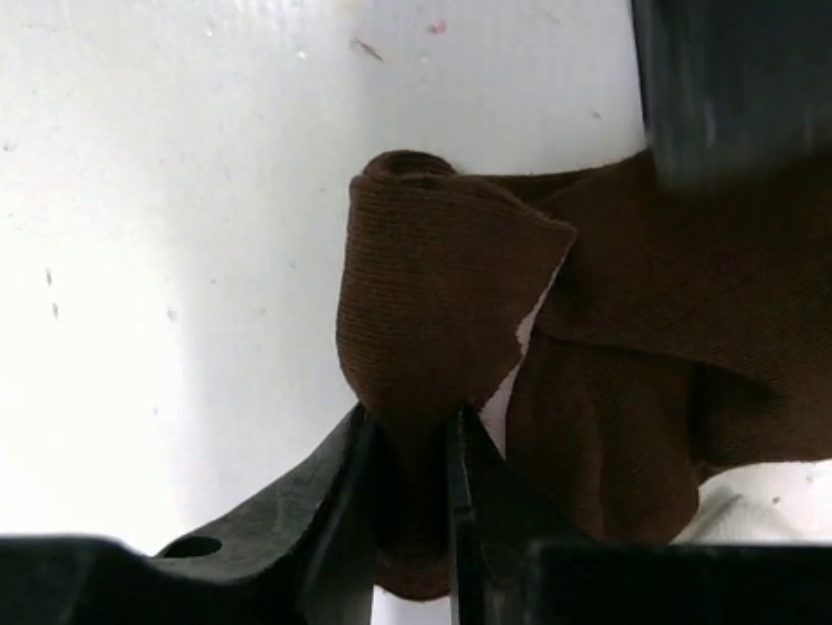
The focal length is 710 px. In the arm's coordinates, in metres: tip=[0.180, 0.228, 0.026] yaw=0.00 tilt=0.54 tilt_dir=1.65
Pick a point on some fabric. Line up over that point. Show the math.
Fabric: at (796, 313)
Spot straight below the gripper: (415, 417)
Gap right in the image ≈ 0.076 m
Gap up in the image ≈ 0.023 m
Image right, in the arm's axes = (cos(yaw), sin(yaw)) = (cos(0.00), sin(0.00)) = (1.000, 0.000)
Image up, in the arm's axes = (-sin(yaw), cos(yaw)) = (0.000, 1.000)
Move = gap right × image right + gap up × image up = 0.076 × (1.000, 0.000) + 0.023 × (0.000, 1.000) = (0.076, 0.023) m
Target = tip + move = (0.180, 0.228) + (0.076, 0.023) = (0.256, 0.251) m
Length of the move = √(0.076² + 0.023²) = 0.079 m
Lined up before moving (within 0.02 m)? 0.079 ≥ 0.02, so no
